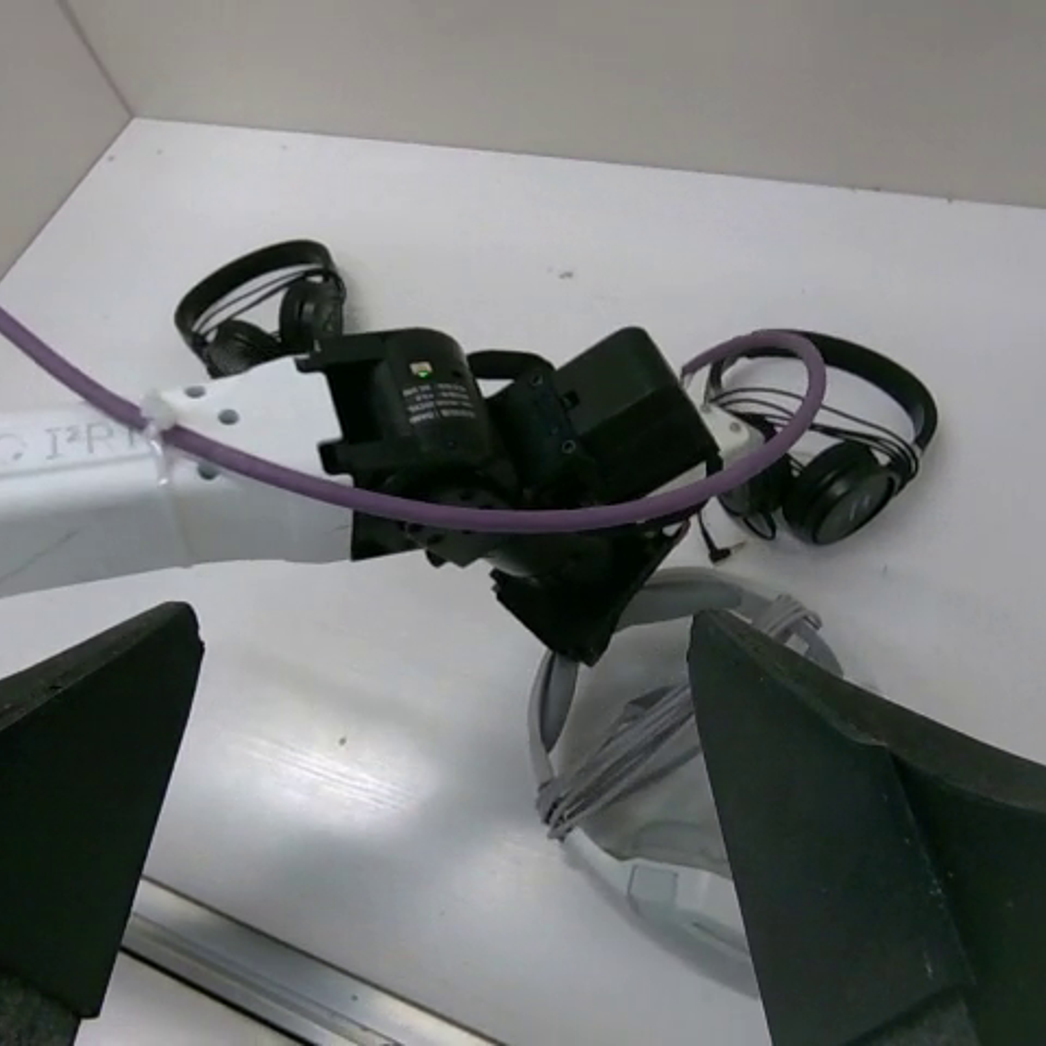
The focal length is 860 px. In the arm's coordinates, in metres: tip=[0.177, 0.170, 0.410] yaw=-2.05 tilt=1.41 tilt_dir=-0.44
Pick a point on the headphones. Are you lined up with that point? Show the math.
Headphones: at (840, 493)
Where the gripper would land if lowered vertically: (610, 899)
Gap right in the picture: about 0.160 m
Gap up in the picture: about 0.222 m
Picture right, in the arm's axes = (cos(yaw), sin(yaw)) = (cos(-2.05), sin(-2.05)) = (-0.461, -0.887)
Picture up, in the arm's axes = (-sin(yaw), cos(yaw)) = (0.887, -0.461)
Move = gap right * picture right + gap up * picture up = 0.160 * (-0.461, -0.887) + 0.222 * (0.887, -0.461) = (0.123, -0.244) m
Target = tip + move = (0.177, 0.170) + (0.123, -0.244) = (0.300, -0.074) m
Length of the move = sqrt(0.123^2 + (-0.244)^2) = 0.273 m
Lined up (within 0.02 m)? 0.273 >= 0.02, so no
